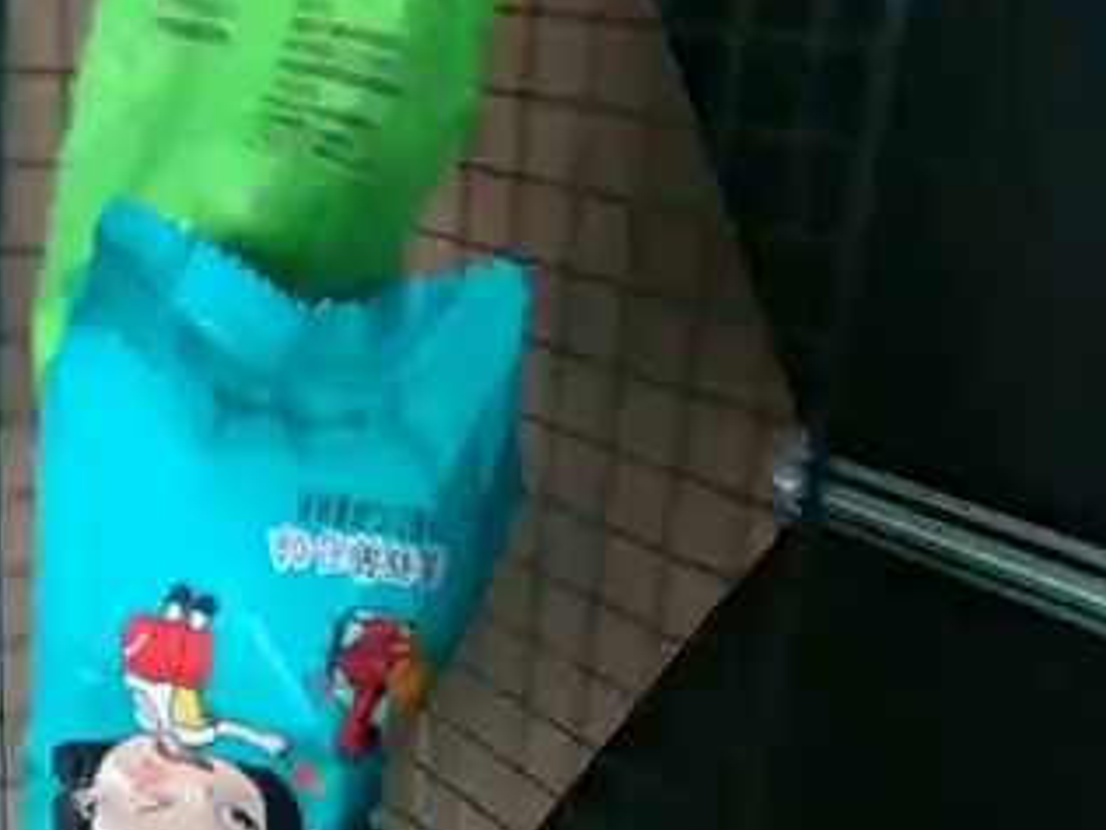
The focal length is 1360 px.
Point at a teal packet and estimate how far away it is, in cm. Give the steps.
Location: (278, 478)
Opposite edges: (37, 586), (474, 606)
Apparent size = sqrt((474 - 37)^2 + (606 - 586)^2) = 437 px
Physical size: about 5.0 cm
Distance = focal length * physical size / apparent size = 1360 * 5.0 / 437 = 15.6 cm
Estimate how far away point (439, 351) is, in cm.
15.4
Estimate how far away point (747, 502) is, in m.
0.97
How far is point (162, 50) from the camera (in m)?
0.19
